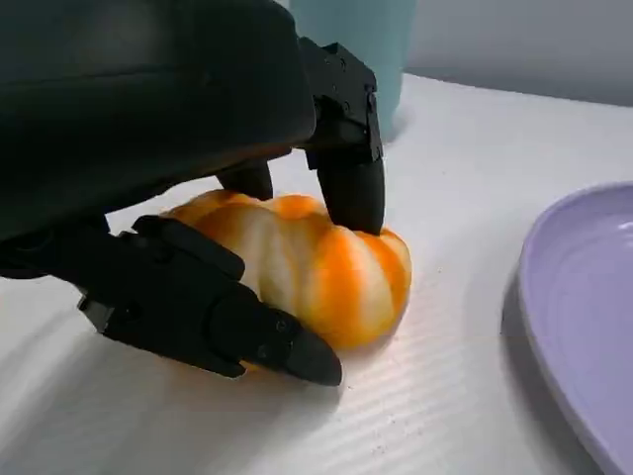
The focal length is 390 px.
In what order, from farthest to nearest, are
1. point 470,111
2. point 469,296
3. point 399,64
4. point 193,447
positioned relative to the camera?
1. point 470,111
2. point 399,64
3. point 469,296
4. point 193,447

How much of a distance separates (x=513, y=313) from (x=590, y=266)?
4.9 cm

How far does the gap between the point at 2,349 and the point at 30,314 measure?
0.72 inches

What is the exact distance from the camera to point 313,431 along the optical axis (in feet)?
0.423

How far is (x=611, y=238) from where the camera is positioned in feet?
0.618

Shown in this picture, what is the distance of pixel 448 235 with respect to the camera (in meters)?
0.203

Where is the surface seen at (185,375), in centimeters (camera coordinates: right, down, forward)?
(-5.2, 5.2, 14.7)

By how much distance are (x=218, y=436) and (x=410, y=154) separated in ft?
0.697

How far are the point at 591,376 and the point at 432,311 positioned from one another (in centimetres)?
6.0

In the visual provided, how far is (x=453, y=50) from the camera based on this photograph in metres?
0.379

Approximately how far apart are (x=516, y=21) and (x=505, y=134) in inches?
5.17

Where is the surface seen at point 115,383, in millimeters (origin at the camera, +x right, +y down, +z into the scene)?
(-79, 55, 147)

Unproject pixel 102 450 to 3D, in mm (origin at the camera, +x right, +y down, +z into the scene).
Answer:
(-73, 71, 129)

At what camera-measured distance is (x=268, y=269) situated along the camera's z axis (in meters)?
0.125

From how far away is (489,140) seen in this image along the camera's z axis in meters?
0.286

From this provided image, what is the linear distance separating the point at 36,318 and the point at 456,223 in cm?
20.9

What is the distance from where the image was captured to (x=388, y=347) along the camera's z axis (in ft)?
0.498

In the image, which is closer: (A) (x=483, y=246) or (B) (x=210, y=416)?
(B) (x=210, y=416)

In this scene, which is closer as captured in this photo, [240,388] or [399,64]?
[240,388]

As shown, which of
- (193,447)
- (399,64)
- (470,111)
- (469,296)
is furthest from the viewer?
(470,111)

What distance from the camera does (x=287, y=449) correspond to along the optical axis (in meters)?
0.125

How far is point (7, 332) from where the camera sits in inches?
6.61

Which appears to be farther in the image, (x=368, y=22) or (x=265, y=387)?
(x=368, y=22)
